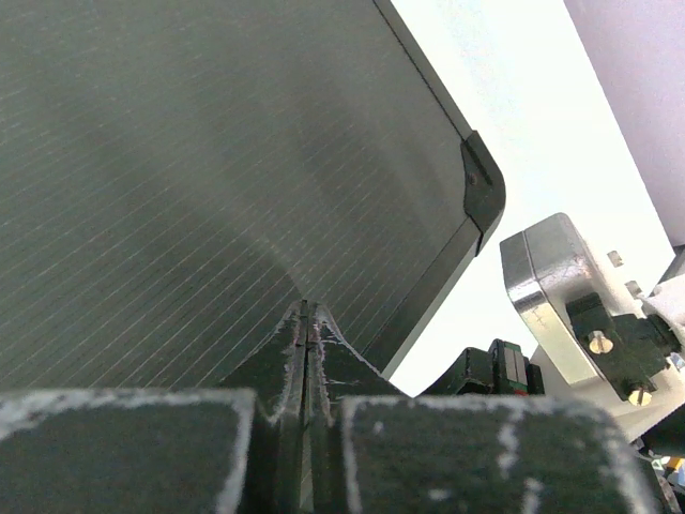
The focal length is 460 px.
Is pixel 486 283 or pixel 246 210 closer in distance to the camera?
pixel 246 210

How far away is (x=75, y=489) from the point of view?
2.9cm

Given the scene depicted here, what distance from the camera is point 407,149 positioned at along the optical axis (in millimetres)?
208

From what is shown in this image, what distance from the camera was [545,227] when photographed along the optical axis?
0.501 feet

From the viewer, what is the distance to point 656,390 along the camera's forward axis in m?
0.123

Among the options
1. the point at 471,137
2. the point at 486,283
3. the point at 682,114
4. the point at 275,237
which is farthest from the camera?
the point at 682,114

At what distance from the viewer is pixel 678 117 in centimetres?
58.6

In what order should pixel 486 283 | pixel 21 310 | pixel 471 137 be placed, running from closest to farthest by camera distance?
pixel 21 310 → pixel 471 137 → pixel 486 283

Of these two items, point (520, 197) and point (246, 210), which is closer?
point (246, 210)

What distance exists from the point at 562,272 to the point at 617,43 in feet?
1.982

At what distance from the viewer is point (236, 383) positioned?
0.084 meters

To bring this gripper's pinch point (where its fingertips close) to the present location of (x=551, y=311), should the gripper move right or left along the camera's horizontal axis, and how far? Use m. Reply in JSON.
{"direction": "right", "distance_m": 0.068}

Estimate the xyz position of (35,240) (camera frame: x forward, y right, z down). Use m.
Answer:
(0.110, -0.077, -0.004)

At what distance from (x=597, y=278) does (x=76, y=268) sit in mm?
136

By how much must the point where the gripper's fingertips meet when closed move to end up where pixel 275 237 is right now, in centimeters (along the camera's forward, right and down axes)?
(0.5, -1.1, -2.6)

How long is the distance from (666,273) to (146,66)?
64.8 centimetres

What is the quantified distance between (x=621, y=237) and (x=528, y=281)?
47.7cm

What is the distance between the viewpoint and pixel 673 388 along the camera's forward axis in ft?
0.403

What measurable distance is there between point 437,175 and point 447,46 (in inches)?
9.64

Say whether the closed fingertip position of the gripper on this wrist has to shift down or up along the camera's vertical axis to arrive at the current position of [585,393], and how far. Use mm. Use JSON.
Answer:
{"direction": "down", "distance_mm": 20}

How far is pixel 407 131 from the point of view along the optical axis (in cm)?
21.1

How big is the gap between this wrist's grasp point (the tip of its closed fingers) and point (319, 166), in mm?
59

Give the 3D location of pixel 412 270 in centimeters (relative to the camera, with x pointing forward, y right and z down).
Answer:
(19.2, 2.8, 0.5)

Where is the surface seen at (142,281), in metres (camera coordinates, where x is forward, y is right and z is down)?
(0.124, -0.055, 0.007)

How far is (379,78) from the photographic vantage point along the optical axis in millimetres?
207

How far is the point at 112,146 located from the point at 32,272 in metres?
0.041
